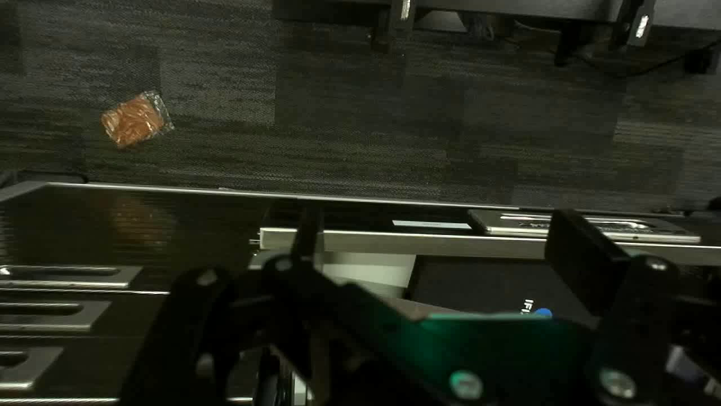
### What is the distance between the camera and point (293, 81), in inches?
45.5 inches

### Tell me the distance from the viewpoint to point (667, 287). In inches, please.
4.1 inches

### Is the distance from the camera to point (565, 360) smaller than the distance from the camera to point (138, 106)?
yes

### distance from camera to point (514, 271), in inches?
15.5 inches

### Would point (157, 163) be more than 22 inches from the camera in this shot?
yes

